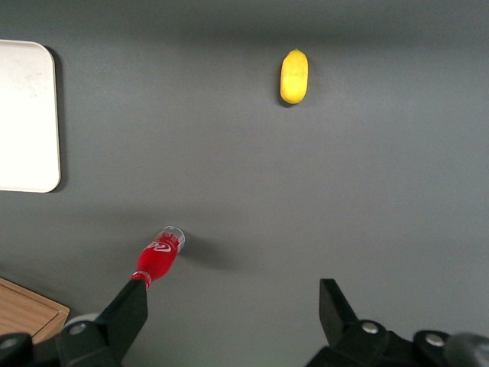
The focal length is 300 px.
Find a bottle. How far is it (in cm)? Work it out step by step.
Location: (157, 257)
Edge pixels: (144, 248), (172, 263)
Size in pixels = sqrt((172 - 144)**2 + (263 - 248)**2) = 32 px
Real size ~ 5.1 cm
Depth = focal length * real size / size in pixels = 300 * 5.1 / 32 = 47.8 cm
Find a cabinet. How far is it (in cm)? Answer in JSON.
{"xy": [27, 312], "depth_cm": 55.8}
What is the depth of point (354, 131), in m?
0.56
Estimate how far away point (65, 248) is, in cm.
59.0
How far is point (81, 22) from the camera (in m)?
0.52
